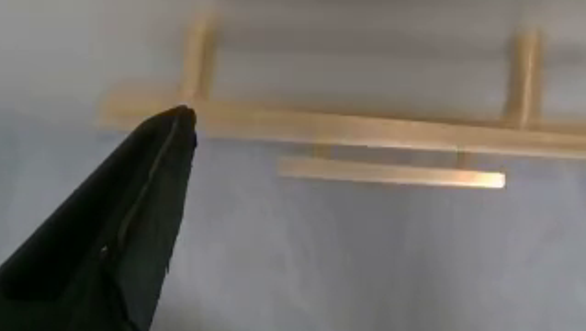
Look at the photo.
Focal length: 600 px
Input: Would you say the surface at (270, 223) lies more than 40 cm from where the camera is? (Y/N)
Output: Y
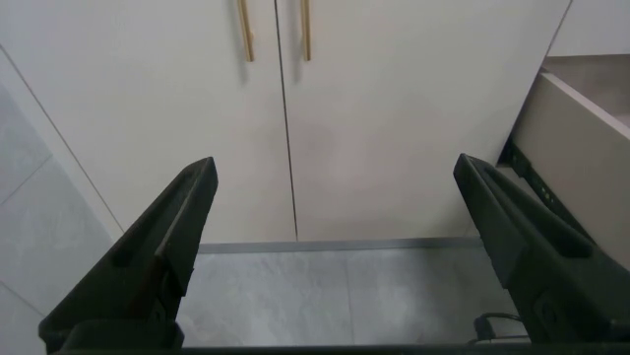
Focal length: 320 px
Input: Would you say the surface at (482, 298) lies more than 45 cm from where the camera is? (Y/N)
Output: Y
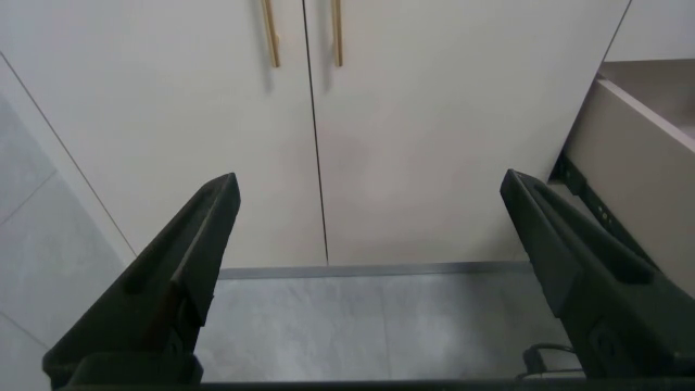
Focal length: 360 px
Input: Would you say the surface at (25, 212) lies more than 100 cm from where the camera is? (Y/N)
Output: N
